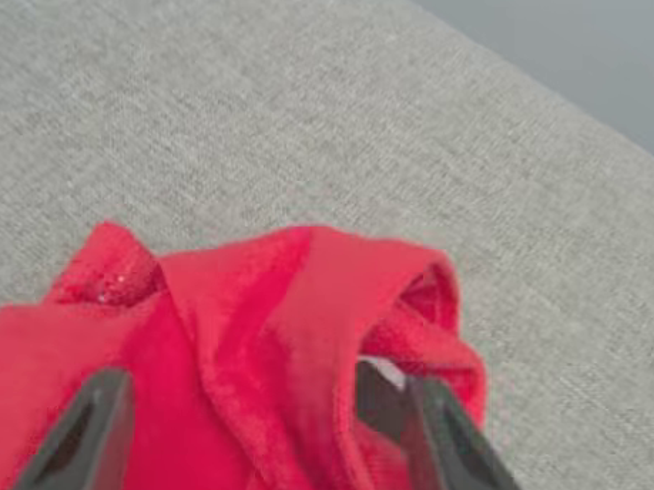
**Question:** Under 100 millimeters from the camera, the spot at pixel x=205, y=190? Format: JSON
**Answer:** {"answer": false}

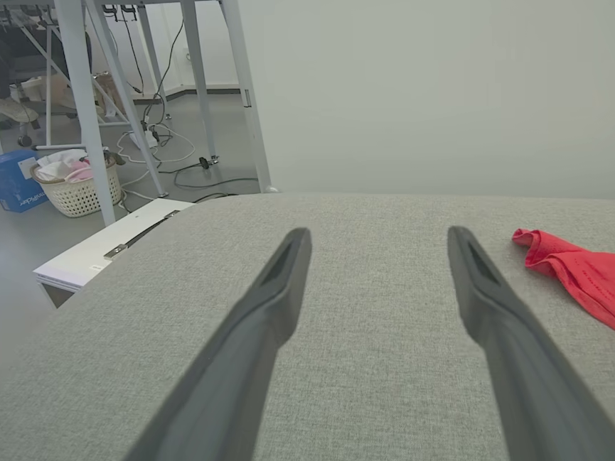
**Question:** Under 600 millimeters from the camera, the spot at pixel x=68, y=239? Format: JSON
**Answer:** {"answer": false}

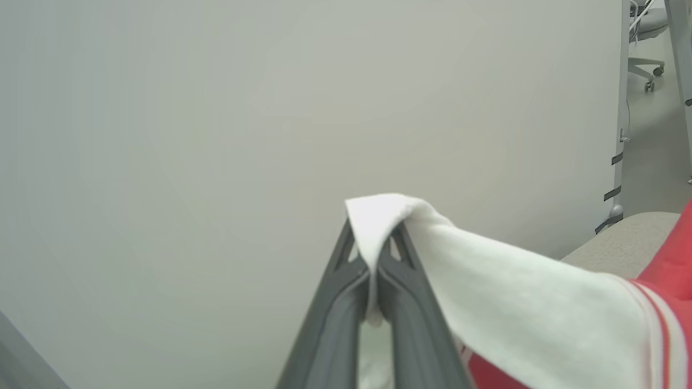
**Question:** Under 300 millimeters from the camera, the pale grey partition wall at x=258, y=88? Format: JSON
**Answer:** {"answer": false}

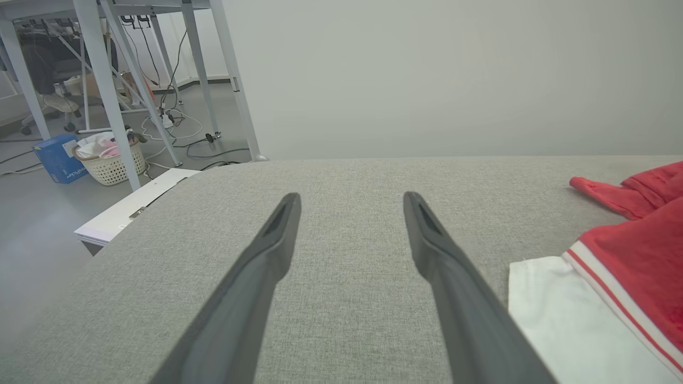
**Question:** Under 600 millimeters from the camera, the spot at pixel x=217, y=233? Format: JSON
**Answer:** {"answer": true}

